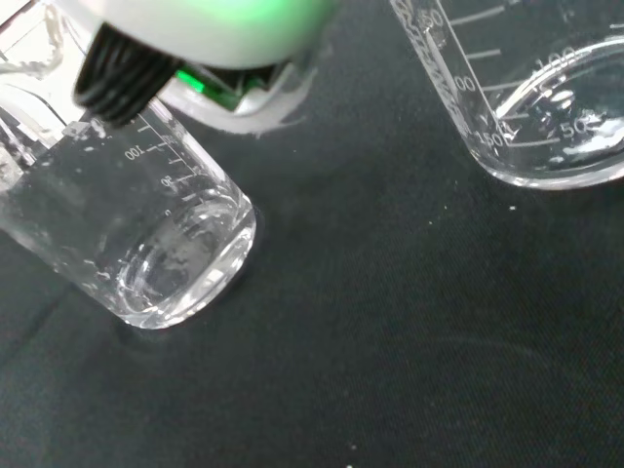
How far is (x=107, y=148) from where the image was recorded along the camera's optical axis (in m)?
0.183

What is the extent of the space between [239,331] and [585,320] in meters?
0.103

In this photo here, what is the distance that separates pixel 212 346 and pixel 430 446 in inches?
3.41

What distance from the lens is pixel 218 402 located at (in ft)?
0.568

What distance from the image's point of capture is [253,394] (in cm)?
16.8

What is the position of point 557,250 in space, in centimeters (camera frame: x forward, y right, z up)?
(14.5, 5.9, -0.4)

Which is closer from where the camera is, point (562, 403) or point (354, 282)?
point (562, 403)

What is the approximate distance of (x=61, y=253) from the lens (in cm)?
19.1

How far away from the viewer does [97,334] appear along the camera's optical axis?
0.237 meters

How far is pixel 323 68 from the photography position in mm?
295

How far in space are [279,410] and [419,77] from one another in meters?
0.144

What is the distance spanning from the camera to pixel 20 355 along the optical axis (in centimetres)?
26.0

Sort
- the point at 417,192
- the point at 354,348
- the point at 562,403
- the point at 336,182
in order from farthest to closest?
the point at 336,182
the point at 417,192
the point at 354,348
the point at 562,403

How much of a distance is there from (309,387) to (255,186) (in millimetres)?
112

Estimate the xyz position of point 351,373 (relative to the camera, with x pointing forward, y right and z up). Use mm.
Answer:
(154, 9, -36)

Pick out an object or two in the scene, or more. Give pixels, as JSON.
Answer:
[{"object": "larger beaker", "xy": [531, 92]}, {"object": "smaller beaker", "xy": [146, 234]}]

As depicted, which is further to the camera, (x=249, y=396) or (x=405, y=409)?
(x=249, y=396)

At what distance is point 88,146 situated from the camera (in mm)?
179
